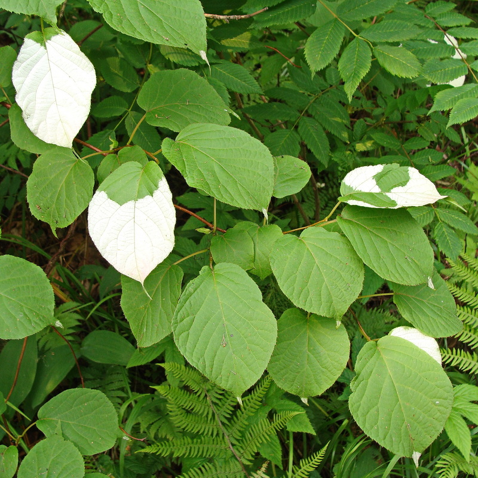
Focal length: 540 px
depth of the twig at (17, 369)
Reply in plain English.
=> The estimated depth of the twig at (17, 369) from the camera is 58.4 cm.
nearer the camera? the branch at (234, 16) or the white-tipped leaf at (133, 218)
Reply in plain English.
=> Of the branch at (234, 16) and the white-tipped leaf at (133, 218), the lower depth value goes to the white-tipped leaf.
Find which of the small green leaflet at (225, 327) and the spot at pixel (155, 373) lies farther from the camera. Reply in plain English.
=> Of the small green leaflet at (225, 327) and the spot at pixel (155, 373), the camera is farther from the spot at pixel (155, 373).
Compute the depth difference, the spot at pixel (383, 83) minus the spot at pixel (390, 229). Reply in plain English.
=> From the viewpoint, the spot at pixel (383, 83) is farther than the spot at pixel (390, 229) by approximately 25.1 cm.
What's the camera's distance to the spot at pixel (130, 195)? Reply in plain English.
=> The distance between the lens and the spot at pixel (130, 195) is 39.1 cm.
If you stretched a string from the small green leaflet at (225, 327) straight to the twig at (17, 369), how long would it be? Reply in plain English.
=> The actual distance between the small green leaflet at (225, 327) and the twig at (17, 369) is close to 30.1 cm.
